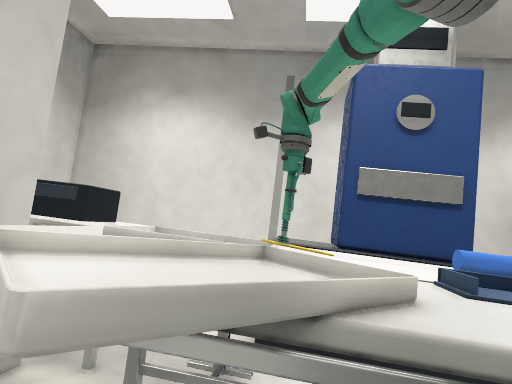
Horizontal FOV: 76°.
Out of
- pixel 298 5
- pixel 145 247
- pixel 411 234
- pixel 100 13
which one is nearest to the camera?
pixel 145 247

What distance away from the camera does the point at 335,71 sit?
567 millimetres

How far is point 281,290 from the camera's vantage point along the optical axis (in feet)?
0.89

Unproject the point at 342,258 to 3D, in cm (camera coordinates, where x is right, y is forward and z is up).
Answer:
(26.6, 100.5, -20.4)

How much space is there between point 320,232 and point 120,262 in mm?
4054

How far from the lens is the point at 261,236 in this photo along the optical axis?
14.613 ft

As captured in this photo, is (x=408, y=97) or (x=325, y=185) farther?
(x=325, y=185)

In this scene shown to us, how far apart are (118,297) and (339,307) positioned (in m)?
0.22

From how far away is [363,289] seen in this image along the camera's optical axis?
0.35 m

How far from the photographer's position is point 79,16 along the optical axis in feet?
14.70

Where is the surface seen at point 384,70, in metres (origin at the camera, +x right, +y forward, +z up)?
(0.954, 2.430, 0.902)

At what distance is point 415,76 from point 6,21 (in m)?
2.46

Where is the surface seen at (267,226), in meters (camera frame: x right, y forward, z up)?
(0.157, 4.457, -0.470)

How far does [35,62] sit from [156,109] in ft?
11.07

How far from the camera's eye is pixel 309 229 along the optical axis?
14.325 feet

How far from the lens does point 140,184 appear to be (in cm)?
481.1

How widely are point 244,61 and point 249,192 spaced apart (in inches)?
75.82

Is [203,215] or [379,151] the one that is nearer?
[379,151]

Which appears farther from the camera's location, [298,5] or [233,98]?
[233,98]

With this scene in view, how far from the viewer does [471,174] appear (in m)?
2.26

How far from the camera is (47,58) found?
1.68 meters

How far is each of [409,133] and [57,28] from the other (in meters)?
2.28

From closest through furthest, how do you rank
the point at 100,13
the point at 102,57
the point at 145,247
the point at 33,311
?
the point at 33,311 → the point at 145,247 → the point at 100,13 → the point at 102,57
